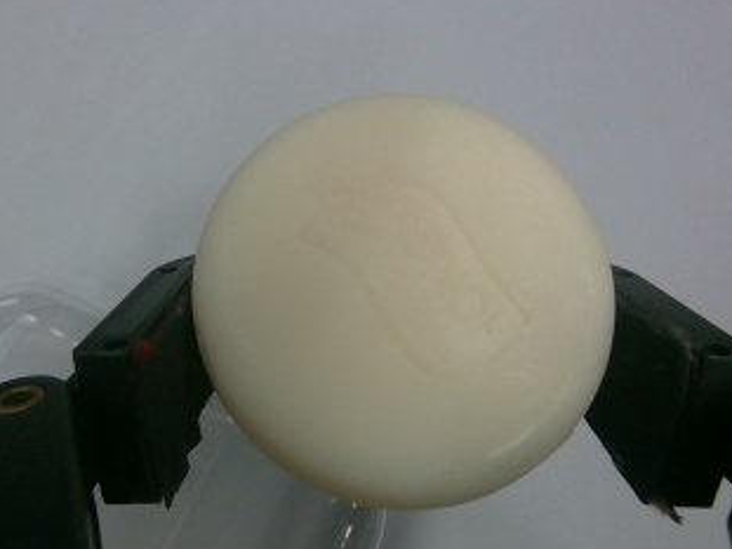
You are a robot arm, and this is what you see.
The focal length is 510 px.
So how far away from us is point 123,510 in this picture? around 13.9 cm
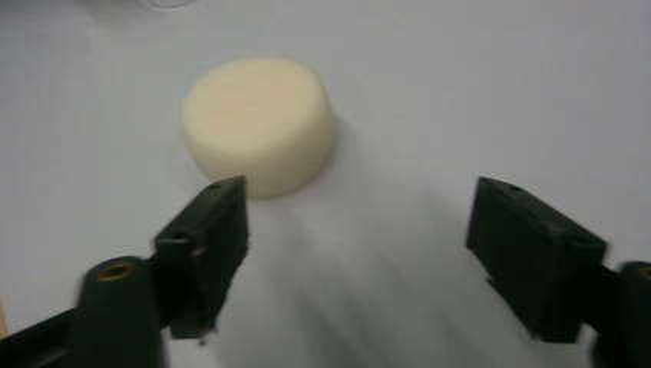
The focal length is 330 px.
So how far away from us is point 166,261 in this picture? around 6.6 cm
